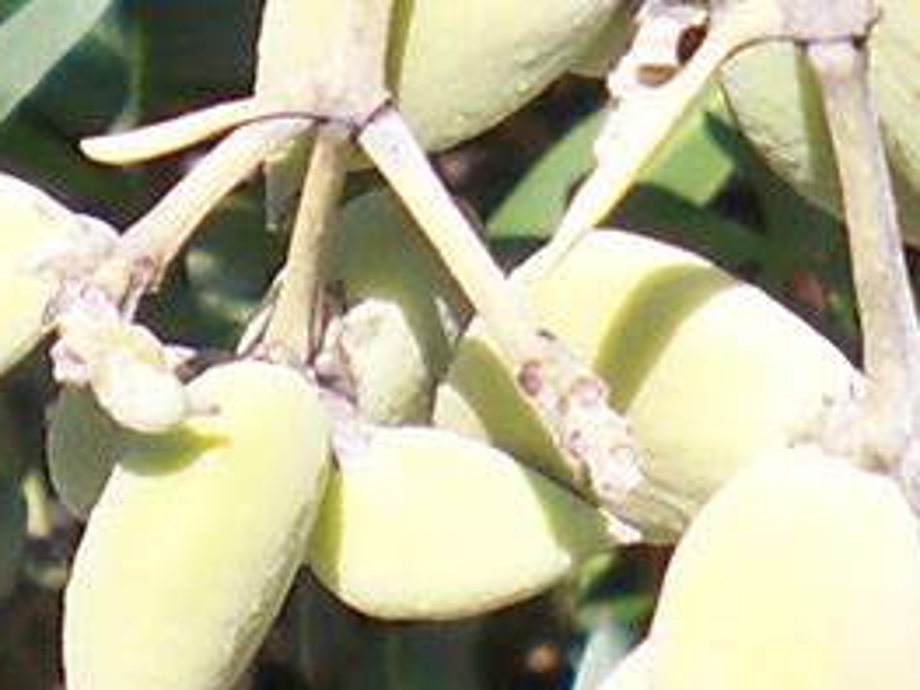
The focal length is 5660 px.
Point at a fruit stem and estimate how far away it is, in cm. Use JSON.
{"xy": [508, 316], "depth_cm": 36.9}
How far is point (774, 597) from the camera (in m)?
0.357
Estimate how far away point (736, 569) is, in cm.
36.0
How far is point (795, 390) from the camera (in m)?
0.378
